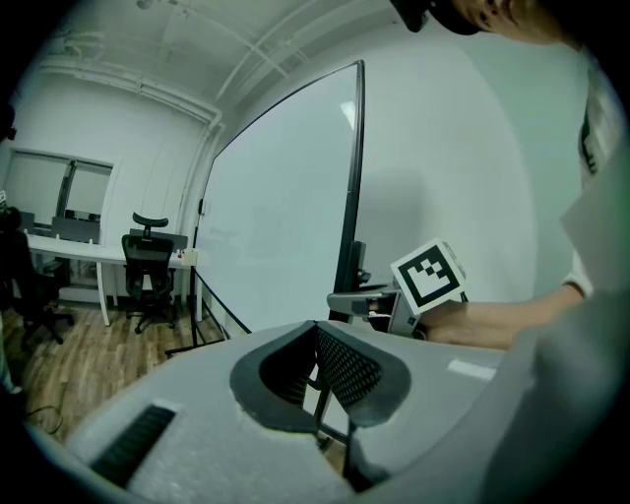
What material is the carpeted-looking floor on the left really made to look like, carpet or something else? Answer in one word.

Wood

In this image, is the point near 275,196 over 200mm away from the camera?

Yes

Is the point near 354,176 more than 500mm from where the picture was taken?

No

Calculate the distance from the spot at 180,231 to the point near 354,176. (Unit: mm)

2422mm

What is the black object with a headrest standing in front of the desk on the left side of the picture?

An office chair

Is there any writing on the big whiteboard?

No, the whiteboard looks blank.

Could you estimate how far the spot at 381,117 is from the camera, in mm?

579mm

